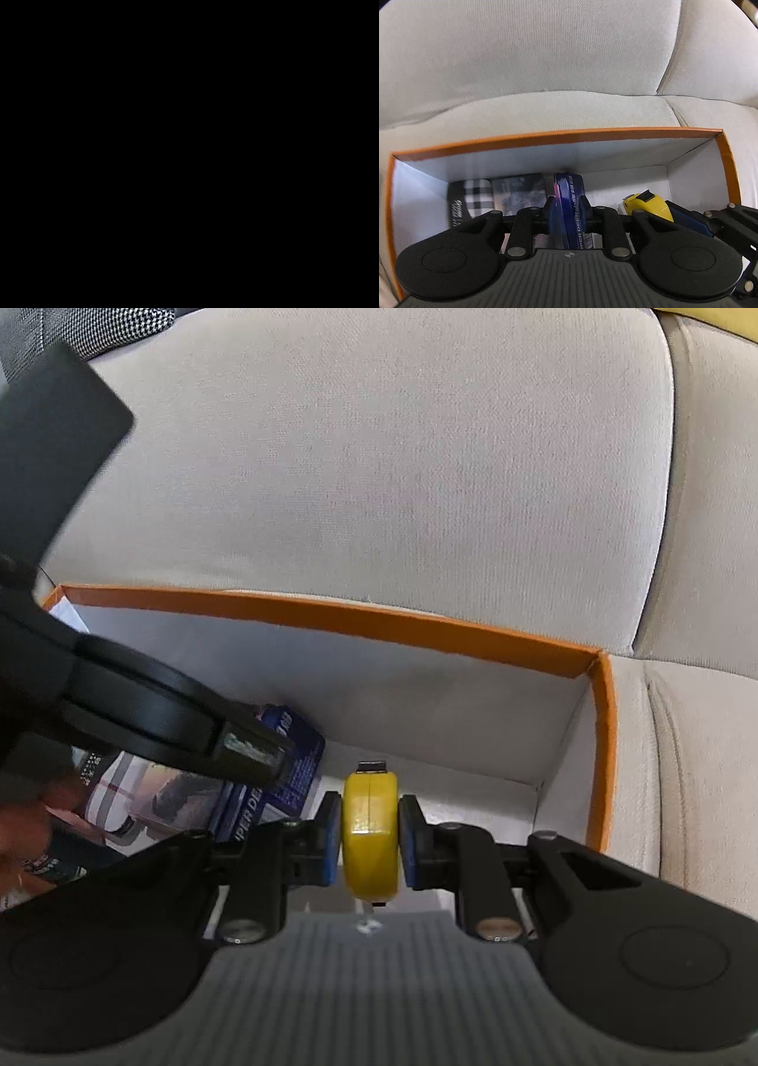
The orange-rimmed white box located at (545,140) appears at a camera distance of 3.9 inches.
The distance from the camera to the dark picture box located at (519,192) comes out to 6.5 inches.
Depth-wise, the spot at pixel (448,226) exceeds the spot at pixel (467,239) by 3.6 inches.
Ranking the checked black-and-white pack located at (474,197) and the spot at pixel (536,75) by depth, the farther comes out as the spot at pixel (536,75).
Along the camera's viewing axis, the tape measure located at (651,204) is 5.6 inches out.
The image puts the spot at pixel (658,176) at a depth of 8.1 inches.
